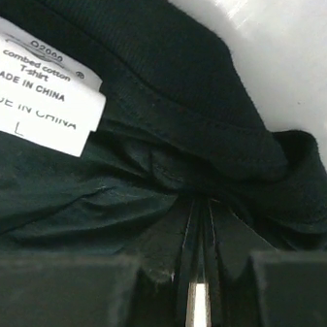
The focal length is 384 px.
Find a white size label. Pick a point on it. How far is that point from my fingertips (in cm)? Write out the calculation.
Where the fingertips would meet: at (201, 193), depth ≈ 14.9 cm
White size label: at (24, 86), depth ≈ 7.4 cm
Forward = object depth − fingertip depth = 7.4 − 14.9 = -7.5 cm
Right of the fingertips ≈ -3.3 cm
Down from the fingertips ≈ -3.0 cm
Straight-line distance = √(forward² + right² + down²) = √((-7.5)² + (-3.3)² + (-3.0)²) = 8.7 cm
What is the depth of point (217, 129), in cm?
10.0
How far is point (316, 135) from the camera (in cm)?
12.2
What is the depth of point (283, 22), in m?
0.091
